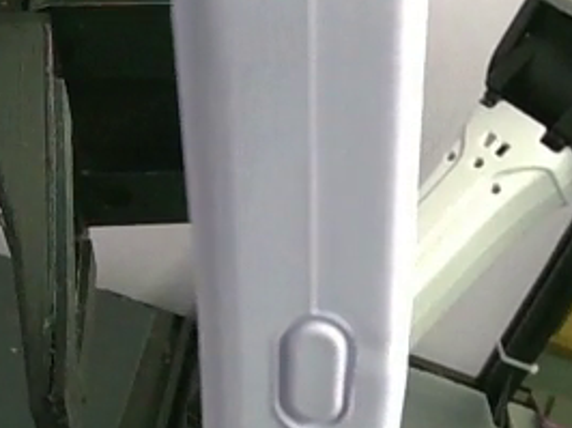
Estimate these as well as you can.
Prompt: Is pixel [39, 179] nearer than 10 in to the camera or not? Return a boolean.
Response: true

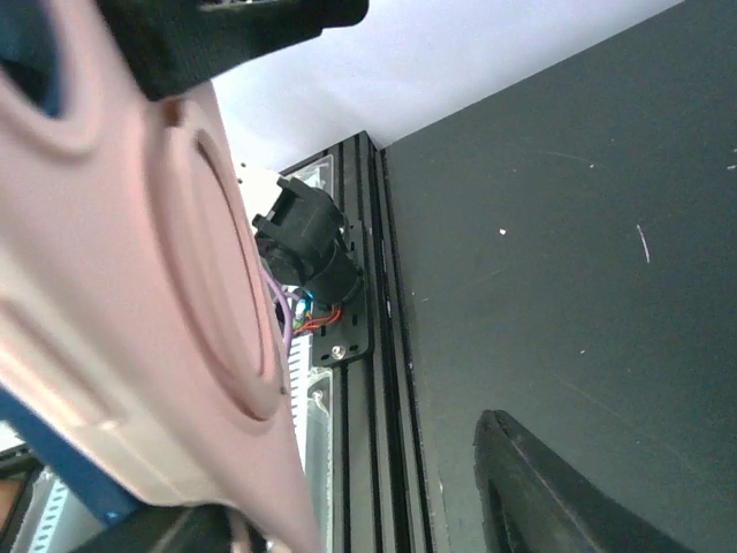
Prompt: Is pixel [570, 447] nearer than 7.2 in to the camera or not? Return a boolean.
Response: false

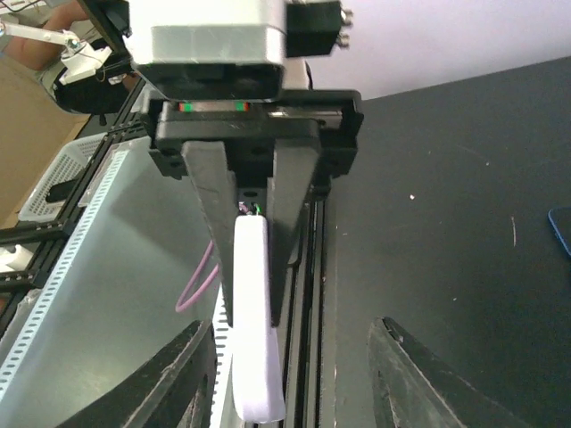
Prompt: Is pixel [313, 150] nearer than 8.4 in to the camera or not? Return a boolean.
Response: true

